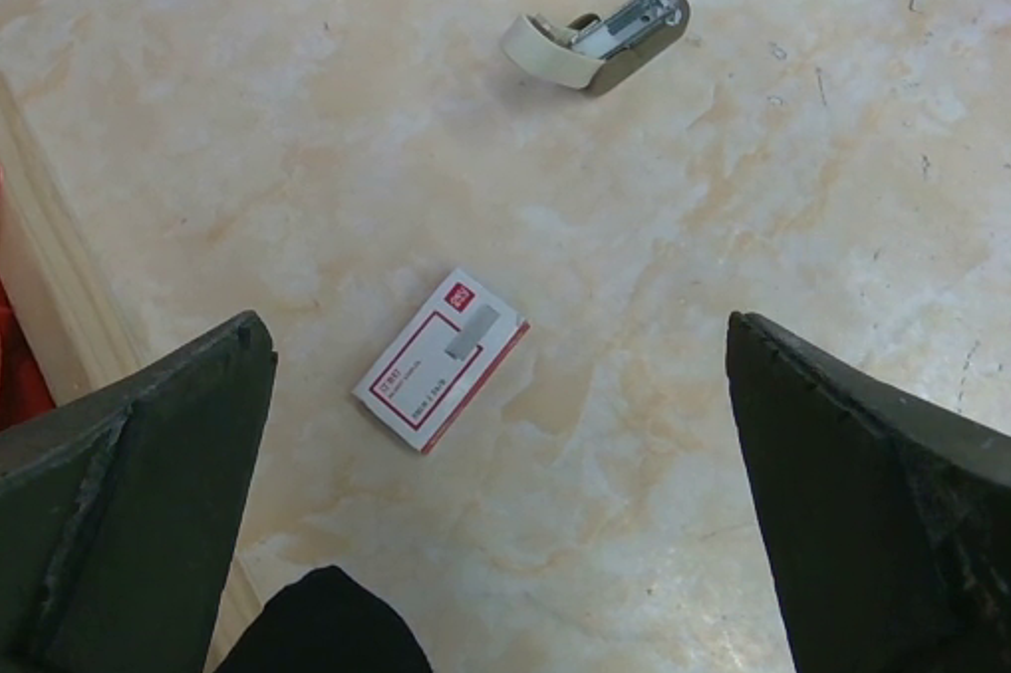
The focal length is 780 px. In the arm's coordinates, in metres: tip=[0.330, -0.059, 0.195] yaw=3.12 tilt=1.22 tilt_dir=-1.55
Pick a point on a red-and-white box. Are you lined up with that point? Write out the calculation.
Red-and-white box: at (465, 332)
Going straight down, the gripper lands at: (565, 430)
Error right in the picture ≈ -0.039 m
Error up in the picture ≈ 0.038 m
Picture right, in the arm's axes = (cos(yaw), sin(yaw)) = (cos(3.12), sin(3.12)) = (-1.000, 0.022)
Picture up, in the arm's axes = (-sin(yaw), cos(yaw)) = (-0.022, -1.000)
Move = error right × picture right + error up × picture up = -0.039 × (-1.000, 0.022) + 0.038 × (-0.022, -1.000) = (0.038, -0.039) m
Target = tip + move = (0.330, -0.059) + (0.038, -0.039) = (0.368, -0.098) m
Distance to move = √(0.038² + (-0.039)²) = 0.054 m
Lined up (within 0.02 m)? 0.054 ≥ 0.02, so no
